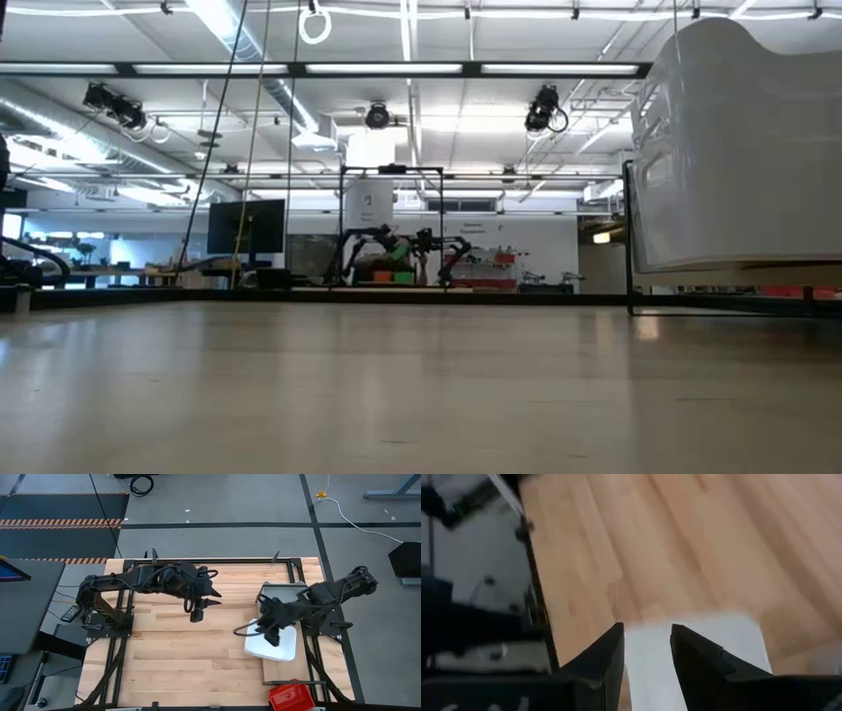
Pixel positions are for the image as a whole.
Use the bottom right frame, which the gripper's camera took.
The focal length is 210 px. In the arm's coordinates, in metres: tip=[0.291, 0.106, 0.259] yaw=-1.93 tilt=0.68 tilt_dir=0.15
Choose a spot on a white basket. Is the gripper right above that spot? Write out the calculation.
White basket: at (649, 663)
Where the gripper would land: (695, 638)
Error right in the picture ~ -0.075 m
Error up in the picture ~ -0.042 m
Picture right, in the arm's axes = (cos(yaw), sin(yaw)) = (cos(-1.93), sin(-1.93)) = (-0.352, -0.936)
Picture up, in the arm's axes = (-sin(yaw), cos(yaw)) = (0.936, -0.352)
Move = error right * picture right + error up * picture up = -0.075 * (-0.352, -0.936) + (-0.042) * (0.936, -0.352) = (-0.013, 0.085) m
New position = tip + move = (0.291, 0.106) + (-0.013, 0.085) = (0.278, 0.191) m
Length of the move = sqrt((-0.013)**2 + 0.085**2) = 0.086 m
Lined up (within 0.02 m)? 0.086 >= 0.02, so no
